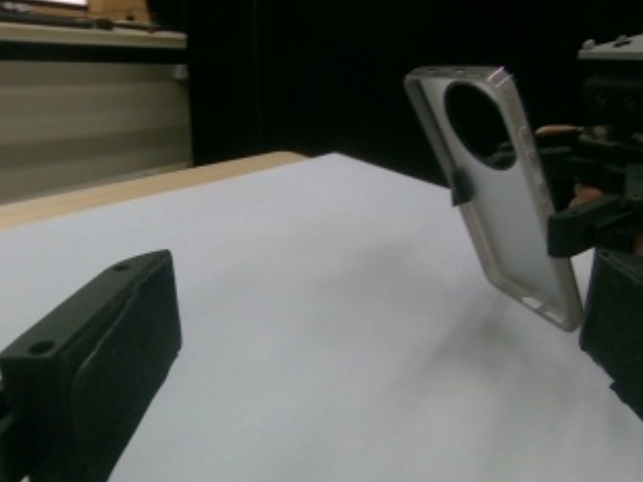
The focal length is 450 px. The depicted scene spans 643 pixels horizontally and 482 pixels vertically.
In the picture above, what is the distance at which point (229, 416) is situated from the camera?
0.23 metres

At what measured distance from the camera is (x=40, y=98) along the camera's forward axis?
143.2 cm

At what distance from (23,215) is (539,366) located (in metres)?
0.48

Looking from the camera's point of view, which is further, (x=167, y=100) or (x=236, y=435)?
(x=167, y=100)

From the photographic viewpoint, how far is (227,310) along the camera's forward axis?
0.32m

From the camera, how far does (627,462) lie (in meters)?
0.24

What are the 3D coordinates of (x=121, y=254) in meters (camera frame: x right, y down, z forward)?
(-0.160, 0.011, 0.365)

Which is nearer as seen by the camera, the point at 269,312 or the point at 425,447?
the point at 425,447

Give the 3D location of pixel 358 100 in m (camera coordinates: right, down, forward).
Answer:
(0.124, -0.463, 1.486)

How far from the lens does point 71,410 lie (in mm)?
61

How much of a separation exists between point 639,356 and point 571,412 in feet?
0.74

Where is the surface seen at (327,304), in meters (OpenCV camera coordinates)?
(0.005, 0.047, 0.336)

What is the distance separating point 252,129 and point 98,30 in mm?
653

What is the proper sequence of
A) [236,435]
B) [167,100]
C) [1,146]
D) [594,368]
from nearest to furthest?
[236,435] → [594,368] → [1,146] → [167,100]

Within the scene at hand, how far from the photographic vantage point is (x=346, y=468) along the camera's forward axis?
213 millimetres

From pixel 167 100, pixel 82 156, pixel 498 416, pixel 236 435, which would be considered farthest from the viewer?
pixel 167 100

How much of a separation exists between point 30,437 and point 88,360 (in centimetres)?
1.2

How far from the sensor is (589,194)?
11.01 inches

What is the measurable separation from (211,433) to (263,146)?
4.928 feet

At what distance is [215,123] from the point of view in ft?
4.86

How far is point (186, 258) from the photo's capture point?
0.37 meters

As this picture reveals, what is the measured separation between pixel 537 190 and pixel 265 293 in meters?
0.21

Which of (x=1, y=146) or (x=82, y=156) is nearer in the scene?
(x=1, y=146)
